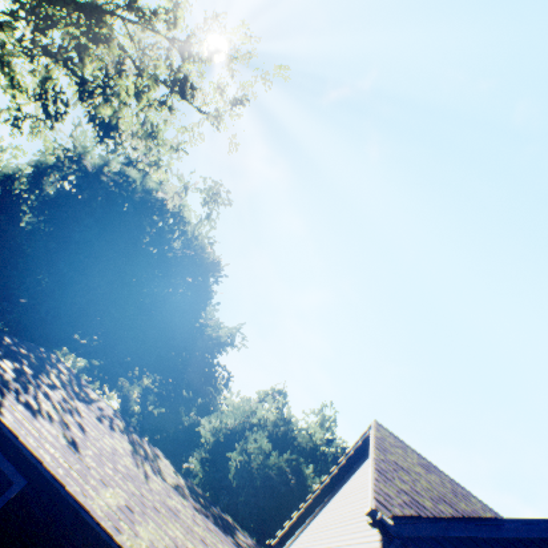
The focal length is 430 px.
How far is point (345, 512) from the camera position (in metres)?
12.0

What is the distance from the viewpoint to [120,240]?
35.3 metres

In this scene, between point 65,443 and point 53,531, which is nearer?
point 53,531

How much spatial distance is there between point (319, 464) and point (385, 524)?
4538cm

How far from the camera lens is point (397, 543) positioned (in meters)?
7.92

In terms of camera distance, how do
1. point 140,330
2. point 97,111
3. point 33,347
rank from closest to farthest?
point 97,111
point 33,347
point 140,330

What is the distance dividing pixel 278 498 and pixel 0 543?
121 feet

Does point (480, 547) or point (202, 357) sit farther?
point (202, 357)

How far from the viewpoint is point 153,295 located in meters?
38.4

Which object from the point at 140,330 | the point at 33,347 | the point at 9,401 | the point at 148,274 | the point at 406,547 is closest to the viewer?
the point at 9,401

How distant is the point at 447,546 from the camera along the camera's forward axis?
842cm

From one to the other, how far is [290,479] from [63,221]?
29574 mm

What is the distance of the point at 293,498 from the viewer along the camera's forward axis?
3660 cm

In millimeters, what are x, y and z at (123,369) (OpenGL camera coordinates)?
(-16609, -10448, -44073)

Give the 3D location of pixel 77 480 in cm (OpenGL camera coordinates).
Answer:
(-346, -364, -690)

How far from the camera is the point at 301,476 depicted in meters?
37.8

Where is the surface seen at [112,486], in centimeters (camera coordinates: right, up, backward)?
(-320, -418, -781)

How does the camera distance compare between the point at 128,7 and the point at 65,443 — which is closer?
the point at 65,443

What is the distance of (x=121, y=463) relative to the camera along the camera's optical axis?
30.6ft

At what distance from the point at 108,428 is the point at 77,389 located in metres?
2.05

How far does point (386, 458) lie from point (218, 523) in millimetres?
4876

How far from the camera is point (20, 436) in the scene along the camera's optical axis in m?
6.71

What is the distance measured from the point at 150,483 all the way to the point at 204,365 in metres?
31.1
